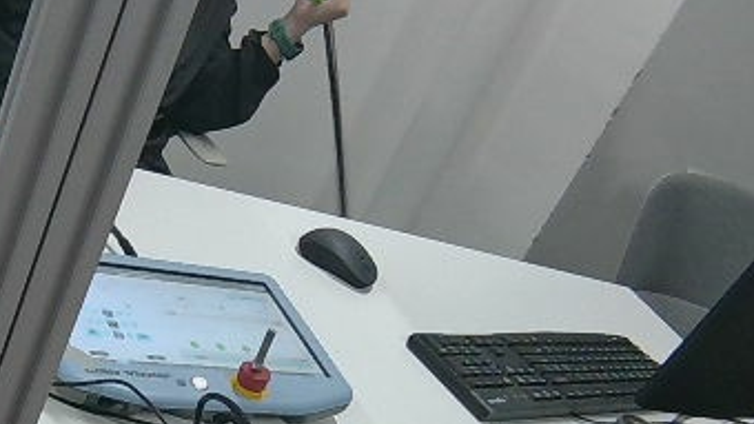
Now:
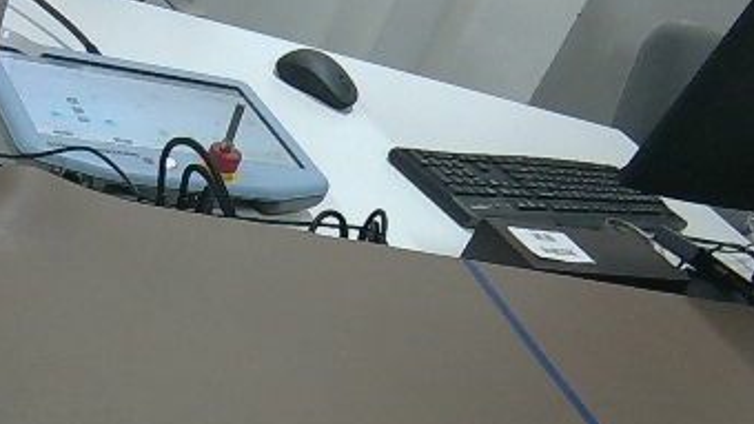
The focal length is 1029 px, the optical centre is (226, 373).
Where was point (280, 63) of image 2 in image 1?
[302, 240]
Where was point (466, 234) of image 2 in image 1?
out of view
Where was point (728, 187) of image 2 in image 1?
[746, 397]
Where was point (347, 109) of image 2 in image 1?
[366, 289]
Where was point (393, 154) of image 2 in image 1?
[412, 340]
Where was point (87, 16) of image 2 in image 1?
hidden
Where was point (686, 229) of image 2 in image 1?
hidden
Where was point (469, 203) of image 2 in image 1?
[486, 396]
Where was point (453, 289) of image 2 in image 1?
out of view
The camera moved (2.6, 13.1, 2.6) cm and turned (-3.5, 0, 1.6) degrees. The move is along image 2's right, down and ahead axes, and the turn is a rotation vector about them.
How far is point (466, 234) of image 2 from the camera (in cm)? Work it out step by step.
Match in image 1: out of view, so can't triangulate
Depth by eye ≈ 106.8 cm
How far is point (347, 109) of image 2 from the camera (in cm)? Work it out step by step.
Match in image 1: (366, 289)
Lens distortion: small
Without the rotation = (366, 289) rotated by (3.5, 0, -1.6) degrees = (364, 221)
Shift in y = 221 − 109 = 112 px
Pixels from centre = 221 − 373 = -152 px
Depth = (focal length × move down − pixels from centre × move ahead) ÷ shift = (1029 × 13.1 − (-152) × 2.6) ÷ 112 = (13479.9 − (-395.2)) ÷ 112 = 13875.1 ÷ 112 = 123.9 cm
